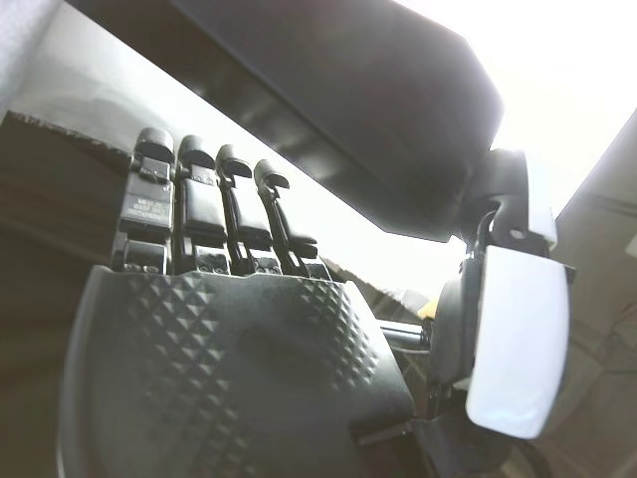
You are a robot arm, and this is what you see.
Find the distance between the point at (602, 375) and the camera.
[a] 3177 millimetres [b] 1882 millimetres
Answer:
b
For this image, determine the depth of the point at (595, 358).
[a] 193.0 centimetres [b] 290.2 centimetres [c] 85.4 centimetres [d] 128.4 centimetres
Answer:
a
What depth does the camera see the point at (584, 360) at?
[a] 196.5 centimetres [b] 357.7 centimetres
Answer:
a
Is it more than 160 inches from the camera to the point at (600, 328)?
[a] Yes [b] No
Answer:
b
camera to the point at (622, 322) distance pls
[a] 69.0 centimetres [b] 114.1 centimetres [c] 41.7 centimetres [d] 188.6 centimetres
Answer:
d
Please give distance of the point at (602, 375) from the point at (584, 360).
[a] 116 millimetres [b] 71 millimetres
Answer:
a
